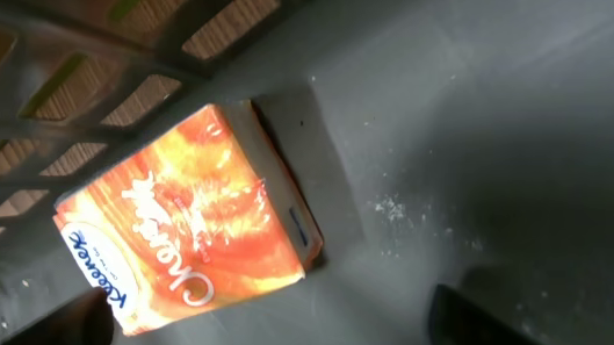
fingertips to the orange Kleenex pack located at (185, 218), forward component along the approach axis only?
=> about 1.0cm
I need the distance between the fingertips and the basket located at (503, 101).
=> about 7.9cm
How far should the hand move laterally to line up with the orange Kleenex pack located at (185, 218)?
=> left by 2.1cm
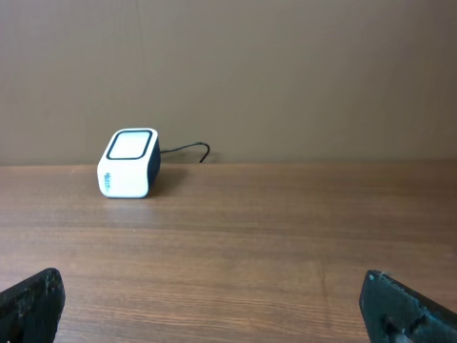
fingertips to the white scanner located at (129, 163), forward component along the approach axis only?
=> about 40.3cm
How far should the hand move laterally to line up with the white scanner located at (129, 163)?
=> left by 14.1cm
